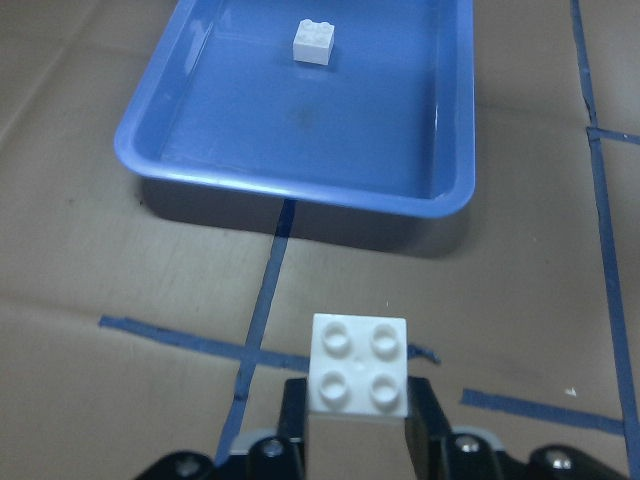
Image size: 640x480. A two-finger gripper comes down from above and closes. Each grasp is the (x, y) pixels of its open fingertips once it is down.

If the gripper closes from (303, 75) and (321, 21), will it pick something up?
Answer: Yes

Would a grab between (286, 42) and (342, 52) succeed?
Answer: Yes

